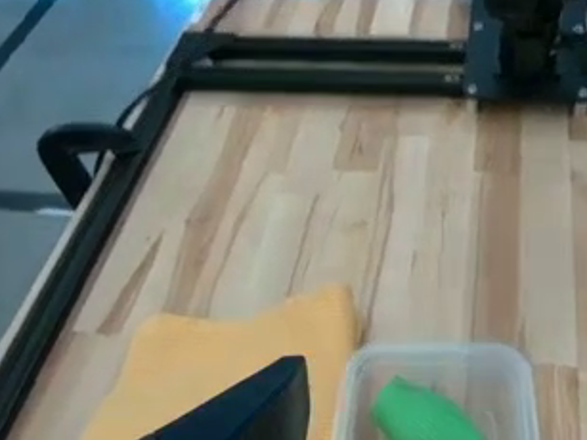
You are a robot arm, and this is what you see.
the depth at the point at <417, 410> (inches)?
About 14.7 in.
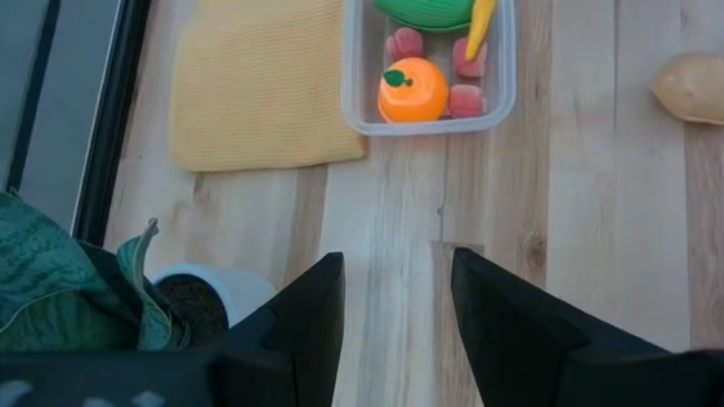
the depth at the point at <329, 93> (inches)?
About 13.6 in.
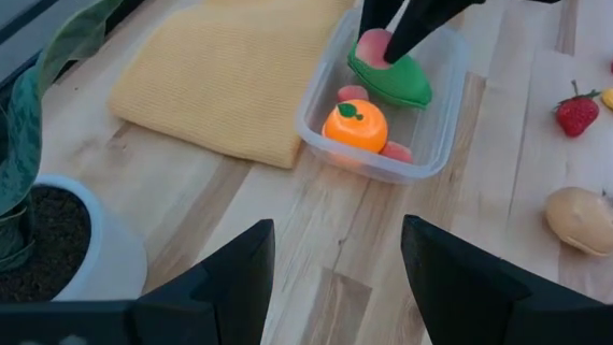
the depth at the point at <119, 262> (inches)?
About 8.7 in.
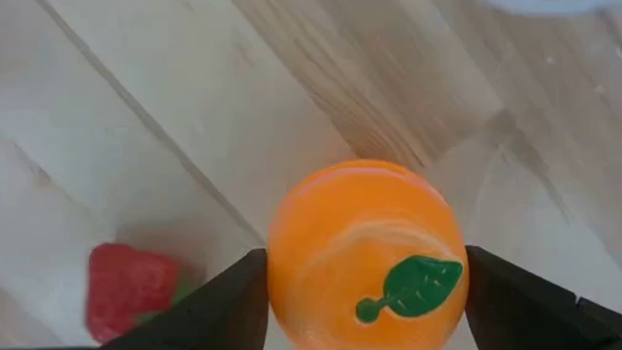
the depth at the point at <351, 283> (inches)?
About 3.4 in.
